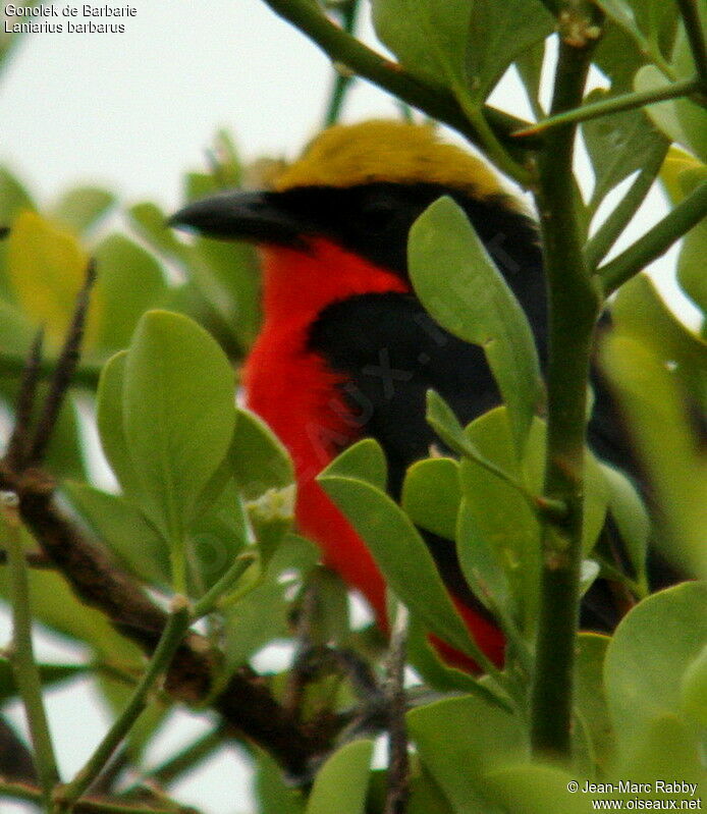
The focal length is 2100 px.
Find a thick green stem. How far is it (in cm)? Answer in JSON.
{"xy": [561, 417], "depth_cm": 32.0}
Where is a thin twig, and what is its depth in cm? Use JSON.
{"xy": [62, 372], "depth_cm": 42.3}
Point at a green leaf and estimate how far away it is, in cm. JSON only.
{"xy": [476, 306], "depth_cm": 33.0}
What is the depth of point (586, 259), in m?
0.323
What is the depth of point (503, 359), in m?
0.327
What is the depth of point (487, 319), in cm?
33.0
